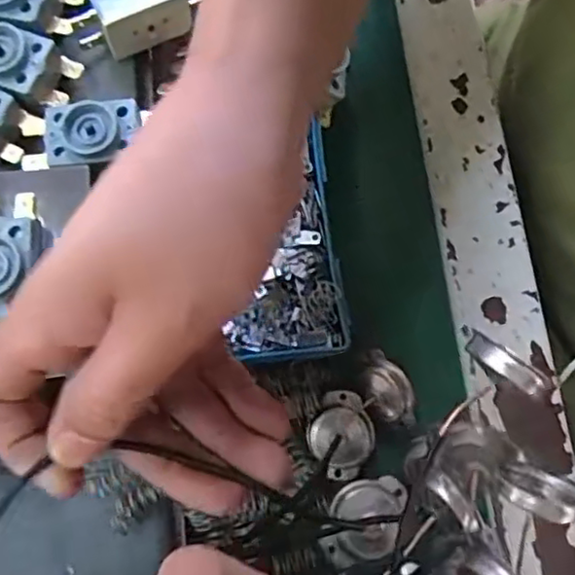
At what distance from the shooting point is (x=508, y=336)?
0.957 ft

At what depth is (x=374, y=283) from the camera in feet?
0.985

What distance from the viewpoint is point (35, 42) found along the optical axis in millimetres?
262

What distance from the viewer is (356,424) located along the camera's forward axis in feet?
0.893

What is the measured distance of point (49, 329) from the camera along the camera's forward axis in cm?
17.1

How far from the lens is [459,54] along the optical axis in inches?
12.39

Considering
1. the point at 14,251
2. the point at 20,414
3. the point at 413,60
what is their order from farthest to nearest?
the point at 413,60
the point at 14,251
the point at 20,414

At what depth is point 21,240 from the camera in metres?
0.234

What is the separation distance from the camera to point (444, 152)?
308 mm

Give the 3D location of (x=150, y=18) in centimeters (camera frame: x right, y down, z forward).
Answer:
(-5.8, -11.3, 26.3)

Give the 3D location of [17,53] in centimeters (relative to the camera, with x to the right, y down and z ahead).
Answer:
(-11.1, -9.7, 25.8)

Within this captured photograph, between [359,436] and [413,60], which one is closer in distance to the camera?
[359,436]

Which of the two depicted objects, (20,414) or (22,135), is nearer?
(20,414)

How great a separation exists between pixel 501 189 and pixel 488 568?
0.179 m

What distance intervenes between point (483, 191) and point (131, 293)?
0.654ft

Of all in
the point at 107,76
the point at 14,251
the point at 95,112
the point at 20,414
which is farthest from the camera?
the point at 107,76

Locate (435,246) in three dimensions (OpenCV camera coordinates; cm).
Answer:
(6.9, -1.9, 30.0)

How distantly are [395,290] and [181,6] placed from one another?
0.158m

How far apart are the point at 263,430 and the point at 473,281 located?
0.139 m

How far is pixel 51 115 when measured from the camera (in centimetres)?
25.7

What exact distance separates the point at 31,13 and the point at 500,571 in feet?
0.883

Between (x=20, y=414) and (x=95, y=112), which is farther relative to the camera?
(x=95, y=112)

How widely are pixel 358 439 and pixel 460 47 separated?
19.7 centimetres
